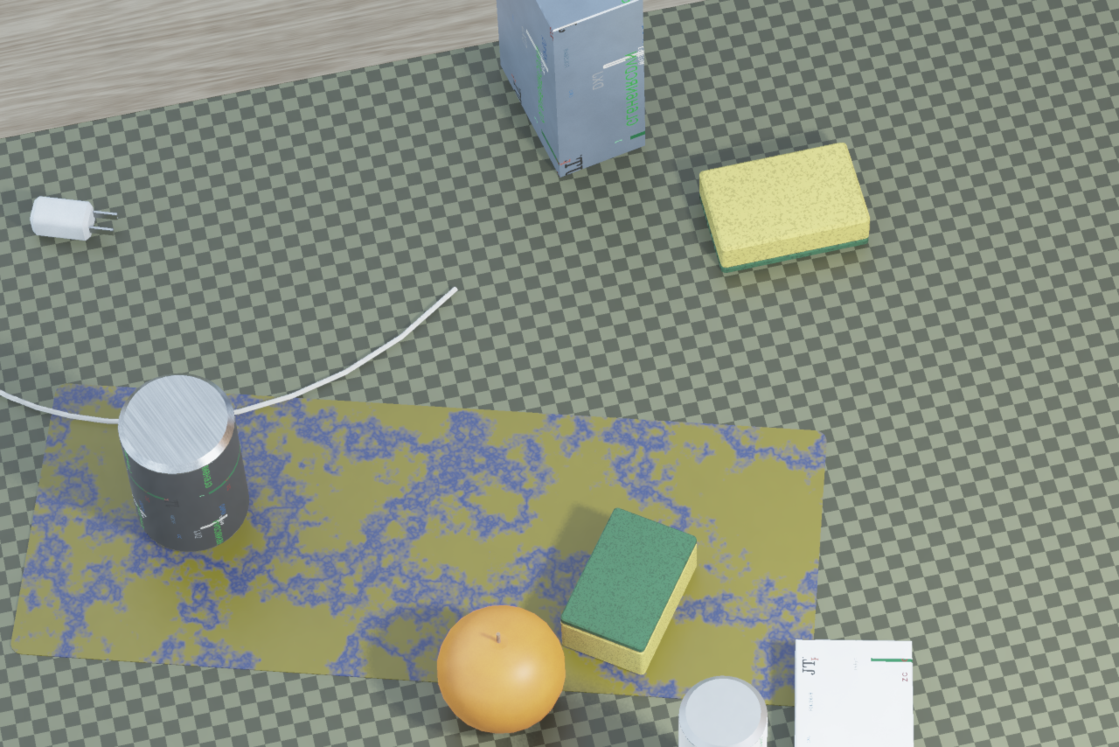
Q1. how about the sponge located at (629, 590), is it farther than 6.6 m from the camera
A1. no

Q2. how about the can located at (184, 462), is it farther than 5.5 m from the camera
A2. no

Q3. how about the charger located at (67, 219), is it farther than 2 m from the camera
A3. yes

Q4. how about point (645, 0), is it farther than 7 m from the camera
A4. no

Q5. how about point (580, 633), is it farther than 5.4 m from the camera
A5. no

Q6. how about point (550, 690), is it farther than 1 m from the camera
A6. yes

